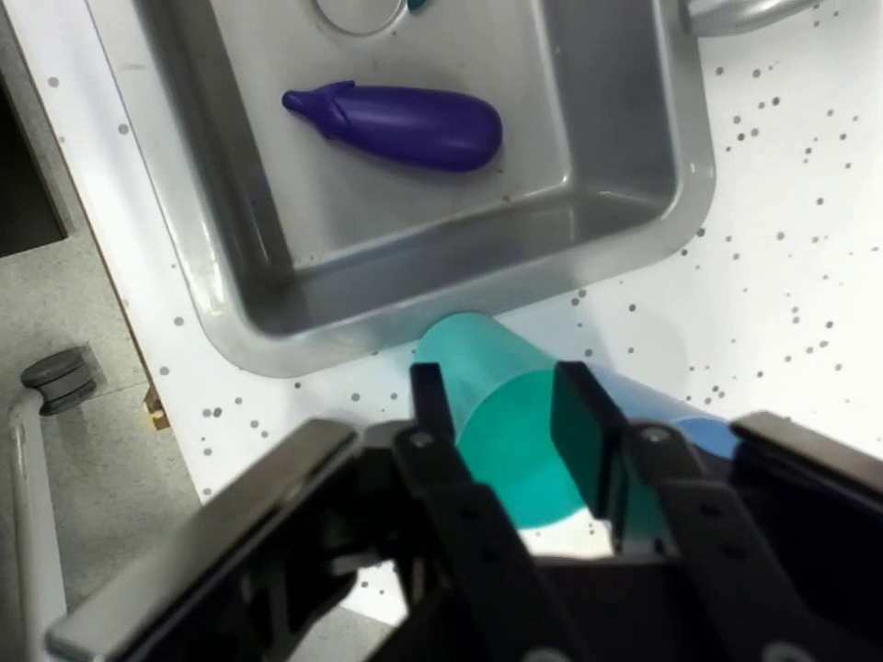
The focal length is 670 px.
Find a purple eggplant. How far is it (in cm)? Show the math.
Location: (407, 129)
Opposite edges: (285, 108), (501, 139)
Apparent span = √((501 - 285)² + (139 - 108)²) = 218 px
True span ≈ 8.4 cm
Depth = focal length × true span / apparent span = 670 × 8.4 / 218 = 25.8 cm
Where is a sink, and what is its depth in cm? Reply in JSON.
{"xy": [379, 340], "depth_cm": 22.2}
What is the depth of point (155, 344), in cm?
21.3
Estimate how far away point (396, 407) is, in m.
0.235
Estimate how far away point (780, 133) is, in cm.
23.7
